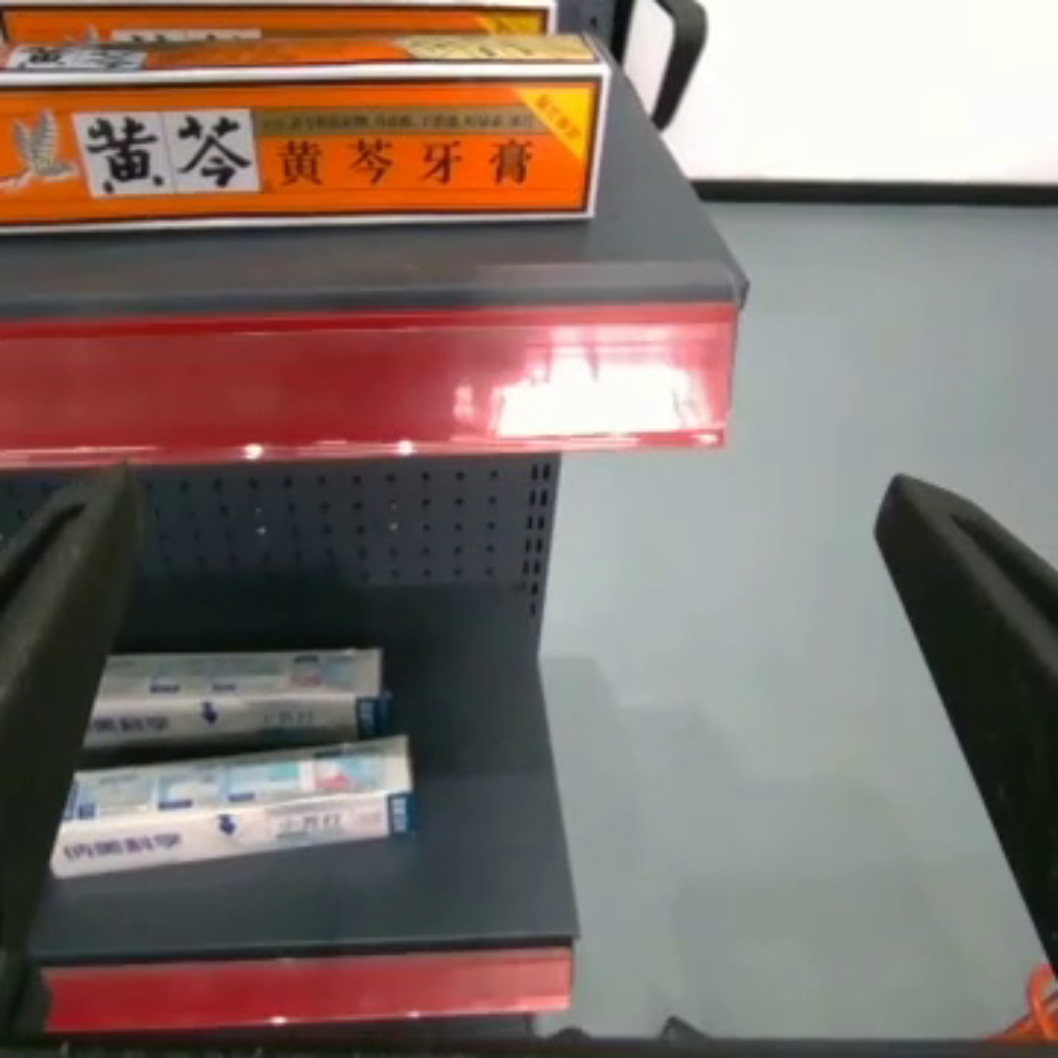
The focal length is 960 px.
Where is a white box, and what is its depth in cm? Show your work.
Pixel: (207, 809)
Edge pixels: (224, 759), (234, 852)
Apparent span = √((234 - 224)² + (852 - 759)²) = 94 px
True span ≈ 6.1 cm
Depth = focal length · true span / apparent span = 960 · 6.1 / 94 = 62.3 cm
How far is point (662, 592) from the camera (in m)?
1.532
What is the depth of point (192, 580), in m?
0.737
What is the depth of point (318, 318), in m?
0.273
